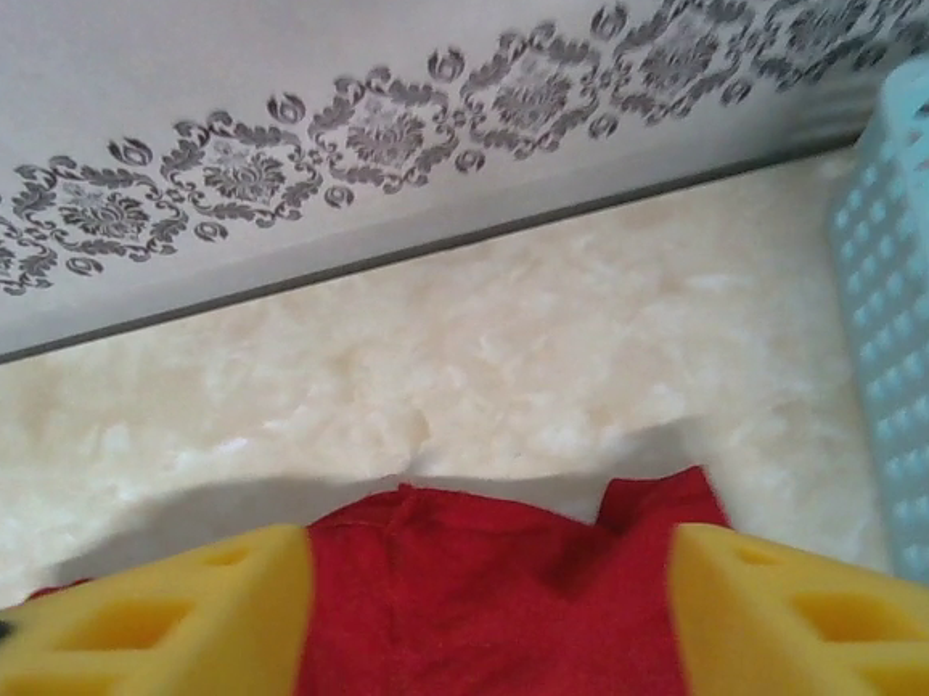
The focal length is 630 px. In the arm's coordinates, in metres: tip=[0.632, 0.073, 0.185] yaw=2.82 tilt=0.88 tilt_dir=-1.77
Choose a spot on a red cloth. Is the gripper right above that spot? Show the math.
Red cloth: at (452, 592)
Spot straight below the gripper: (549, 580)
Offset right in the image ≈ -0.038 m
Offset up in the image ≈ -0.003 m
Image right, in the arm's axes = (cos(yaw), sin(yaw)) = (cos(2.82), sin(2.82)) = (-0.949, 0.316)
Image up, in the arm's axes = (-sin(yaw), cos(yaw)) = (-0.316, -0.949)
Move = offset right × image right + offset up × image up = -0.038 × (-0.949, 0.316) + (-0.003) × (-0.316, -0.949) = (0.037, -0.009) m
Target = tip + move = (0.632, 0.073) + (0.037, -0.009) = (0.669, 0.064) m
Length of the move = √(0.037² + (-0.009)²) = 0.038 m
Lined up (within 0.02 m)? 0.038 ≥ 0.02, so no
